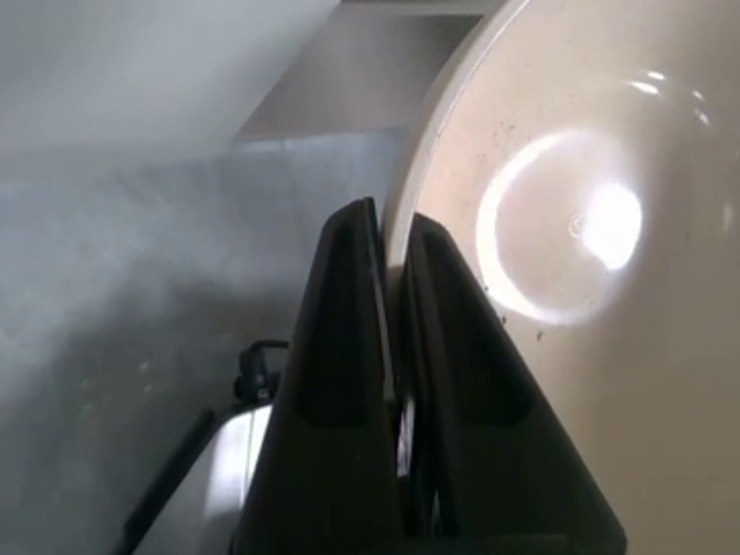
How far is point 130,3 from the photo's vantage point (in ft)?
1.152

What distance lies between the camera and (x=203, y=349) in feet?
2.646

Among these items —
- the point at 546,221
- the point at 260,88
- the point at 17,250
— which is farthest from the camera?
the point at 17,250

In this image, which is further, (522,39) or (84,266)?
(84,266)

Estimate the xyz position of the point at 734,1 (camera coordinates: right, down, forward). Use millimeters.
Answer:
(81, -62, 147)

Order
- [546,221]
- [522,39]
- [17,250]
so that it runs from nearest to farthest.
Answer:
[522,39] → [546,221] → [17,250]

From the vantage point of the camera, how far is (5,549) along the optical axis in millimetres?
691

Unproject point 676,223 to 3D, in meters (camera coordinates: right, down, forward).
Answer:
(0.083, -0.015, 0.182)

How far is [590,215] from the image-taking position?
17.9 centimetres

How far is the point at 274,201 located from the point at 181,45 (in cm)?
44.6

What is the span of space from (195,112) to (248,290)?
319mm

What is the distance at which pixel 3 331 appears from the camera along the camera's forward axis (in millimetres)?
707

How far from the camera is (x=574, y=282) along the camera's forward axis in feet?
0.603

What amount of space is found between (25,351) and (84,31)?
1.542ft

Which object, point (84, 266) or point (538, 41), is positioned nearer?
point (538, 41)

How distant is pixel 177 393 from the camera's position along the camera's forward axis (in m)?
0.786

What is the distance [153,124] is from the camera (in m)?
0.573

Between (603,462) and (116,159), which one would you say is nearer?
(603,462)

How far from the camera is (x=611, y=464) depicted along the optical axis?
0.179 m

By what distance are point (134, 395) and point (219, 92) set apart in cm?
40.3

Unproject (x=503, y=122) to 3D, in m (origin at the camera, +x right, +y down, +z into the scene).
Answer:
(0.031, -0.037, 0.155)

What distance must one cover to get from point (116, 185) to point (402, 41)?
1.305 ft

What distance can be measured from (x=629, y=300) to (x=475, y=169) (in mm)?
64
